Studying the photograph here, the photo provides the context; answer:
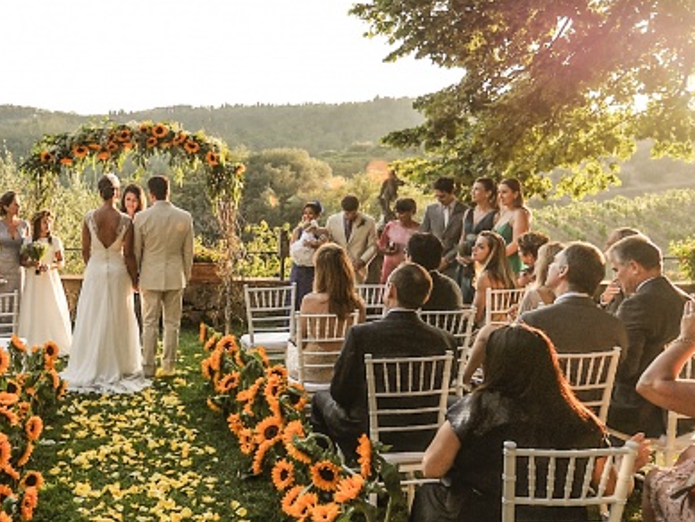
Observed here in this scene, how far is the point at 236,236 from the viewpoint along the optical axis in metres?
10.9

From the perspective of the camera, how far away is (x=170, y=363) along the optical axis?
8018 mm

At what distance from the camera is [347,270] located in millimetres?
5243

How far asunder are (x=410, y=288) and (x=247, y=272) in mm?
8146

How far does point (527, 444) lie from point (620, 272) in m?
2.37

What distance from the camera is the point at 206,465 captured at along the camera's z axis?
533cm

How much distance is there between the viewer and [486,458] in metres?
3.06

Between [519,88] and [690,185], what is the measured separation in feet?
126

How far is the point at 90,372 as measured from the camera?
7310 millimetres

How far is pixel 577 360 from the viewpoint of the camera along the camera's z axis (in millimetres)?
4440

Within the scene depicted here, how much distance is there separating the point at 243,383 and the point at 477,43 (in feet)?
19.0

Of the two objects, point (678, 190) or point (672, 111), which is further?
point (678, 190)

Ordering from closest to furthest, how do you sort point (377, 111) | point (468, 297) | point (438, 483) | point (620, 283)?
point (438, 483), point (620, 283), point (468, 297), point (377, 111)

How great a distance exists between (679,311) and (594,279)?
727 mm

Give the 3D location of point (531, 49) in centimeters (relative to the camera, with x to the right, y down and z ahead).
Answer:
(210, -261, 1002)

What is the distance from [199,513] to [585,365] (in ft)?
7.64

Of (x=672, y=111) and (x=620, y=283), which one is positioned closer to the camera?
(x=620, y=283)

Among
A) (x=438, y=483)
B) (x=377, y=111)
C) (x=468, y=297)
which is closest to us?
(x=438, y=483)

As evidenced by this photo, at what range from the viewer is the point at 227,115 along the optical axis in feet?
166

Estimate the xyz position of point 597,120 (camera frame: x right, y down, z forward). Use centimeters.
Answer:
(313, -189, 1114)

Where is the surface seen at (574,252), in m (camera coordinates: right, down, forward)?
(1.15, -0.05, 4.50)

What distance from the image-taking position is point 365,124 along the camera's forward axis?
5159 cm

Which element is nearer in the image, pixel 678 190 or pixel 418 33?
pixel 418 33
